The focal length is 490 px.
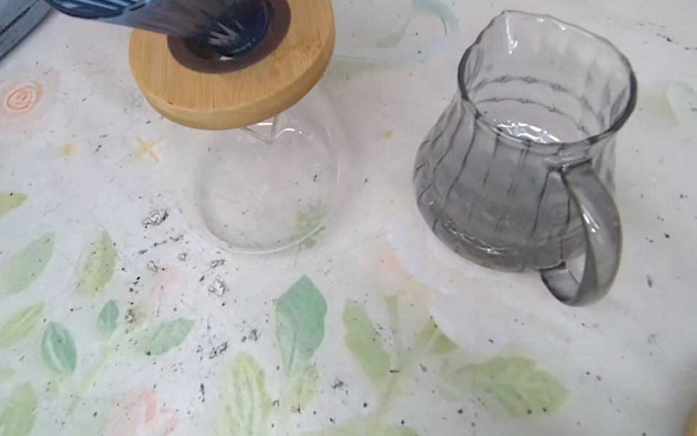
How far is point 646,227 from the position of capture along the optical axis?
303 mm

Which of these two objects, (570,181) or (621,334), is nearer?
(570,181)

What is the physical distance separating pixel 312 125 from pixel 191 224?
108mm

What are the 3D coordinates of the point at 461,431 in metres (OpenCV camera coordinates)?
(0.055, 0.099, 0.255)

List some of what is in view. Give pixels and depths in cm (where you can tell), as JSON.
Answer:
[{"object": "grey glass pitcher", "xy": [518, 166]}, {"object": "wooden collar", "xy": [232, 75], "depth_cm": 21.3}, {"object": "clear glass carafe", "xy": [274, 189]}]

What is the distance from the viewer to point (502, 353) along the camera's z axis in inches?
10.71

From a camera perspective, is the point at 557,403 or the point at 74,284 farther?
the point at 74,284

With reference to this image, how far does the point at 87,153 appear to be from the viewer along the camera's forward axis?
1.166 feet

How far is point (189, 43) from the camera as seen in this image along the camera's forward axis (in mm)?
224

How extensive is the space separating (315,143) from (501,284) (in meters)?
0.150

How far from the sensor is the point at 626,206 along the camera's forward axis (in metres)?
0.311

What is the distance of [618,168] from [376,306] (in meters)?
0.173

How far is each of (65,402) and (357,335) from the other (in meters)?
0.170

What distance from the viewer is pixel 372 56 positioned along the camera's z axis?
15.20 inches

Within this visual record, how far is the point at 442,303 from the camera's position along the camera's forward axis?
0.942 feet

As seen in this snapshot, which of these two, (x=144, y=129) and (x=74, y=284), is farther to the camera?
(x=144, y=129)

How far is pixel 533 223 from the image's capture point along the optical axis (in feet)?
0.839

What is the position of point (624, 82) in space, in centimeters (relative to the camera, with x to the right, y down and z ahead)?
(12.3, -5.7, 23.4)
